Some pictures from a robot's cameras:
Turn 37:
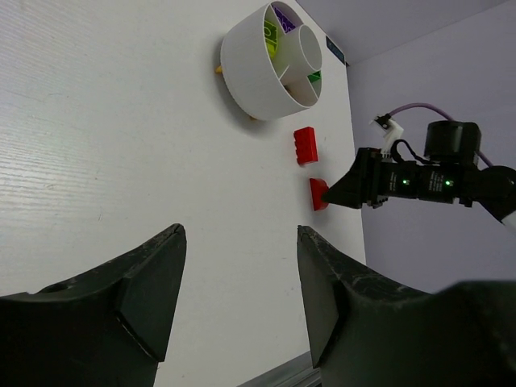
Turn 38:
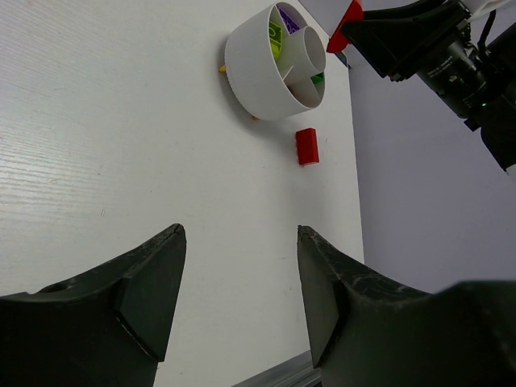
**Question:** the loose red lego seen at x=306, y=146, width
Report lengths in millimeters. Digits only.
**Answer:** 38

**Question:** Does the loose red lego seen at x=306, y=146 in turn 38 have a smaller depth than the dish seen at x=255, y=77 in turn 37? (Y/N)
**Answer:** N

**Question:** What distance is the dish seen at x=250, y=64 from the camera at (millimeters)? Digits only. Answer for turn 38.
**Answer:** 405

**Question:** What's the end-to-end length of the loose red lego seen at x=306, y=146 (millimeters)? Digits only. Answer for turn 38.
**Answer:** 64

